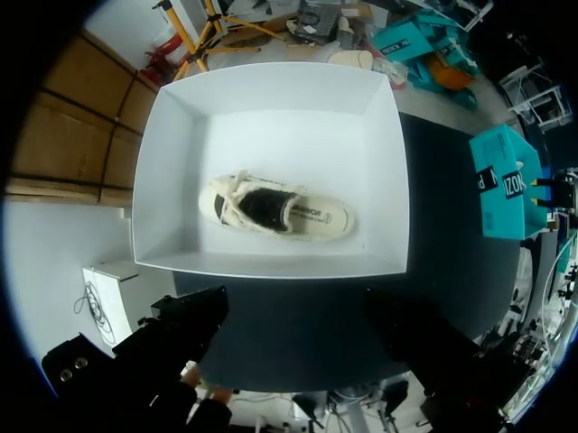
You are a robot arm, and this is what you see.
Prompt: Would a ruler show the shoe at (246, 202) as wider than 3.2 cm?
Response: yes

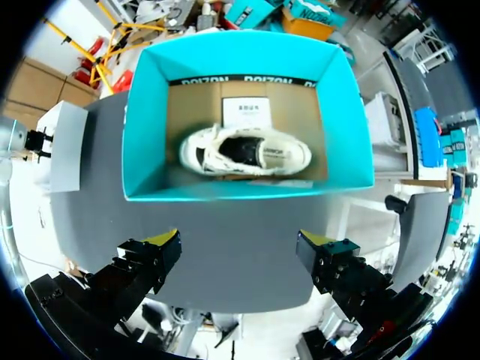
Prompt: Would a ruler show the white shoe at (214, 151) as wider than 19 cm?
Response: no

